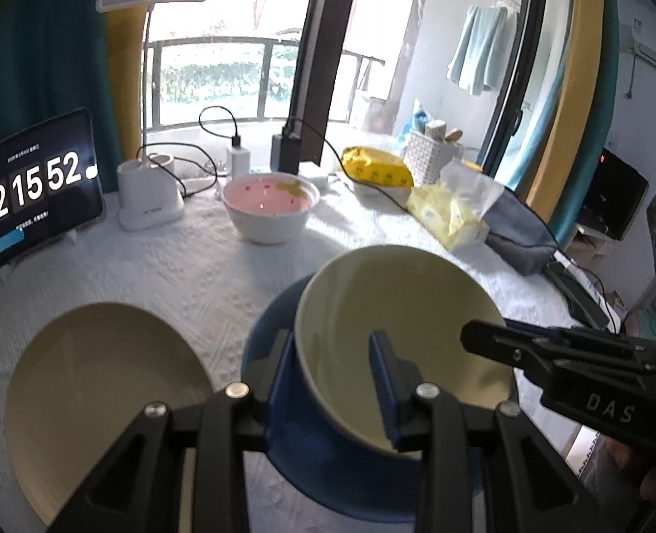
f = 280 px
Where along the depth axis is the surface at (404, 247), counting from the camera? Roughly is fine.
roughly 16 centimeters
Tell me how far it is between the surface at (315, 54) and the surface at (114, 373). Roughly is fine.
roughly 60 centimeters
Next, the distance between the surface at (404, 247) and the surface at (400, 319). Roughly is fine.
roughly 4 centimeters
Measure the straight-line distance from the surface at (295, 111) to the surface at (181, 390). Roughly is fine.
roughly 56 centimeters
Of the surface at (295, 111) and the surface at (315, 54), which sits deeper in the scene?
the surface at (295, 111)
